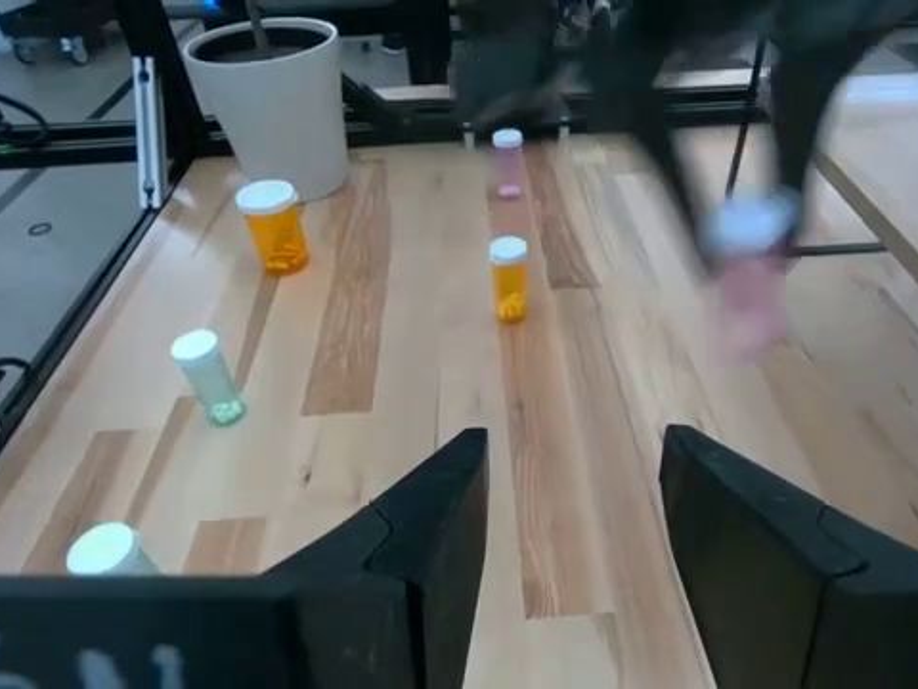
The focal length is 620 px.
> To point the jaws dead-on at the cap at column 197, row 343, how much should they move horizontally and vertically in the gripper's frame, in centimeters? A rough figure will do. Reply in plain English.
The in-plane displacement from the gripper axis to the cap at column 197, row 343 amounts to 20 centimeters to the left and 7 centimeters down.
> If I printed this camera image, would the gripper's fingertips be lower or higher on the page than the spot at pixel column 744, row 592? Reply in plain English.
In the camera image, the gripper's fingertips appear higher than the spot at pixel column 744, row 592.
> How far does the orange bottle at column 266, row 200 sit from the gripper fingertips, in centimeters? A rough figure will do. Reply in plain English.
Measured from the fingertips, the orange bottle at column 266, row 200 is 45 centimeters away.
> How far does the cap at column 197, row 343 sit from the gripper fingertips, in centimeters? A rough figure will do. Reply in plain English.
Measured from the fingertips, the cap at column 197, row 343 is 32 centimeters away.
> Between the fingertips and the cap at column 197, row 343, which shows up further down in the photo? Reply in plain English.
The fingertips are further down in the photo.
